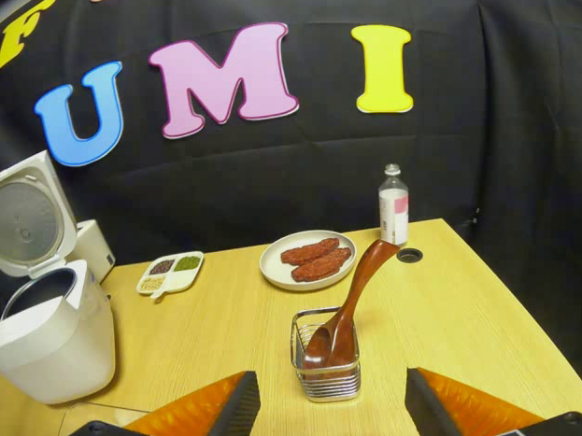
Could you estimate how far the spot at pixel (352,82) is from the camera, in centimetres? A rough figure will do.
about 71 cm
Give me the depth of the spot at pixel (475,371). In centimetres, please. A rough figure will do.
about 30 cm
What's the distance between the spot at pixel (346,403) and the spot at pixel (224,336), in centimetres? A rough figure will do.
about 24 cm
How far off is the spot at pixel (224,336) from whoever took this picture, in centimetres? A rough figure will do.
about 46 cm
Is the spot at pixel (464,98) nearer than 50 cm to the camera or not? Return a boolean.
false
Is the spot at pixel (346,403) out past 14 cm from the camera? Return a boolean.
true
